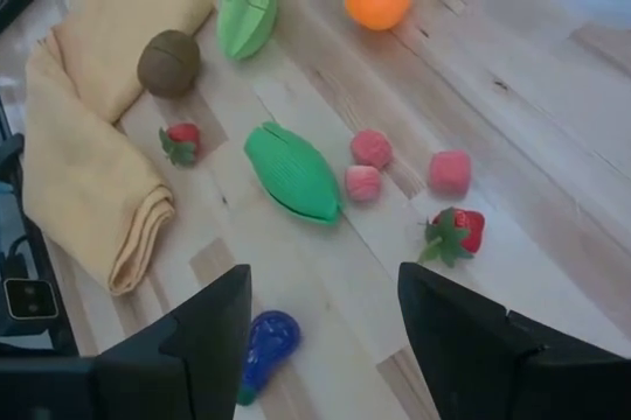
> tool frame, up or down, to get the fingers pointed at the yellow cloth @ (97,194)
down
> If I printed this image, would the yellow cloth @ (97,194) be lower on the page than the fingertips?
no
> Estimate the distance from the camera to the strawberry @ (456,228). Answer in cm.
23.3 cm
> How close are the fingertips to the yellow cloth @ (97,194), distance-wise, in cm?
32.6 cm
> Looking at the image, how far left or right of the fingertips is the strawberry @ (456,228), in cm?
9.1 cm to the right
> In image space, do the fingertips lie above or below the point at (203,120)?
below
